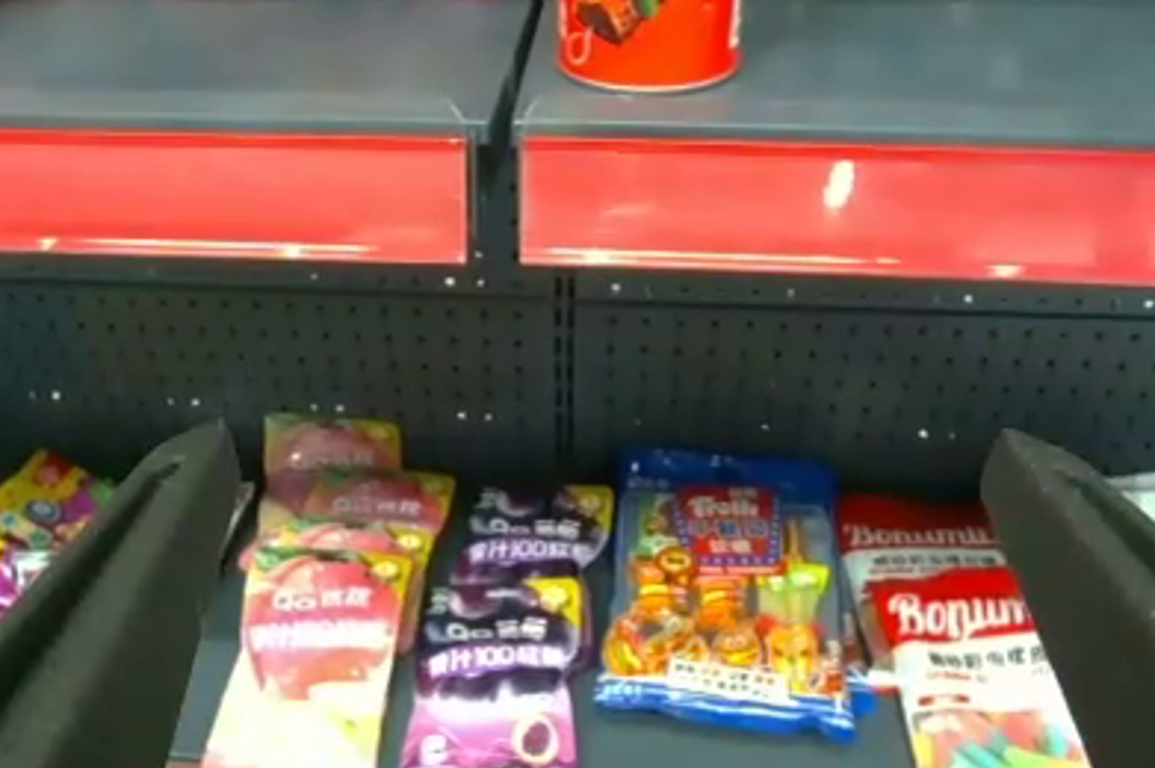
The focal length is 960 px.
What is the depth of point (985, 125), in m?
0.29
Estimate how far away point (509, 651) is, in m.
0.64
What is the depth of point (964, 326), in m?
0.67
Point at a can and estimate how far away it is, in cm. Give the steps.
Position in the image: (648, 4)
Edge pixels: (559, 23), (737, 23)
Apparent span = 737 - 559 = 178 px
True span ≈ 6.1 cm
Depth = focal length × true span / apparent span = 960 × 6.1 / 178 = 32.9 cm
